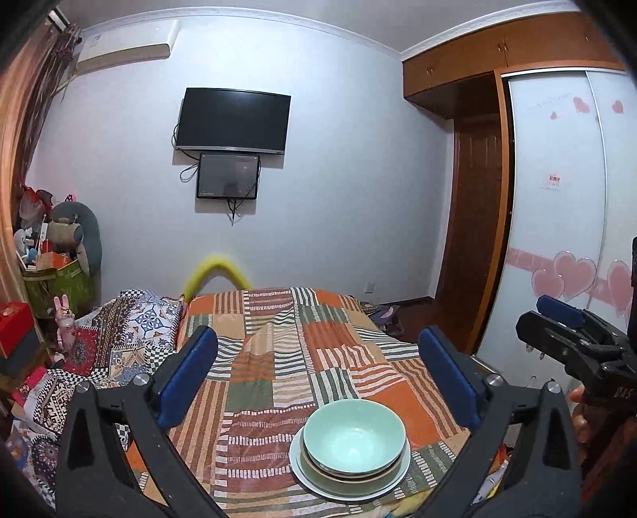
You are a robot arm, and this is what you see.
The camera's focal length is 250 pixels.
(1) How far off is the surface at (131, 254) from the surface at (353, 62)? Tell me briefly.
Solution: ~2.25 m
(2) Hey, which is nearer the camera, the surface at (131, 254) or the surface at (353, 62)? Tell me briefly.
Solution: That's the surface at (131, 254).
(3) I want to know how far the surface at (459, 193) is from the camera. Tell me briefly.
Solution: It's roughly 2.12 m from the lens.
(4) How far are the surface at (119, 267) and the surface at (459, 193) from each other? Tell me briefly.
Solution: Close to 2.99 m.
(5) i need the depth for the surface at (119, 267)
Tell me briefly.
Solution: Somewhere near 1.27 m.
